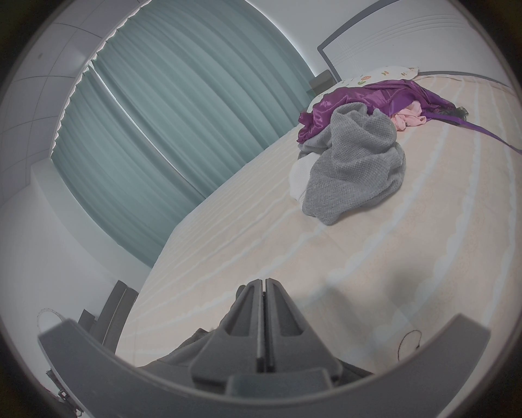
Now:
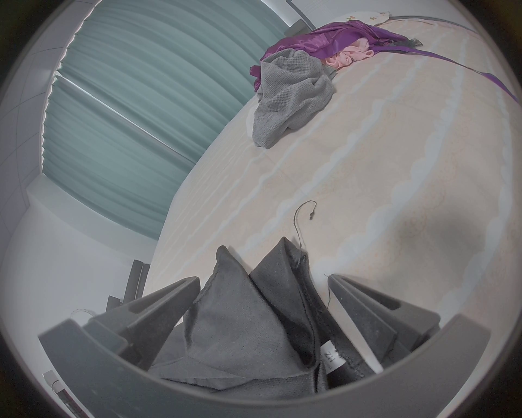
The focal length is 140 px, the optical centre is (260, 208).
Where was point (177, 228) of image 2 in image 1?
[176, 279]
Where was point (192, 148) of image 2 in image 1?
[204, 182]
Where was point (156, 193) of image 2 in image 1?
[157, 219]
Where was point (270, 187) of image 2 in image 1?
[350, 296]
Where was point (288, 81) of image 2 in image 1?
[367, 146]
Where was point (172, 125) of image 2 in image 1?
[189, 154]
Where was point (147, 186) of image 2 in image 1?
[150, 209]
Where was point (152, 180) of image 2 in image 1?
[157, 204]
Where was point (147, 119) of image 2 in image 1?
[166, 142]
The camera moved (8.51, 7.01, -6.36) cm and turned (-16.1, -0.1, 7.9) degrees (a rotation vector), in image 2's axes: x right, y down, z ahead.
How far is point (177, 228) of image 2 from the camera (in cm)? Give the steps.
Same point in image 1: (176, 279)
Lens distortion: too large to triangulate
Depth by eye ≈ 50.5 cm
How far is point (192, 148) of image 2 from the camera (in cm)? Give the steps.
Same point in image 1: (204, 182)
Lens distortion: too large to triangulate
Depth by eye ≈ 127.2 cm
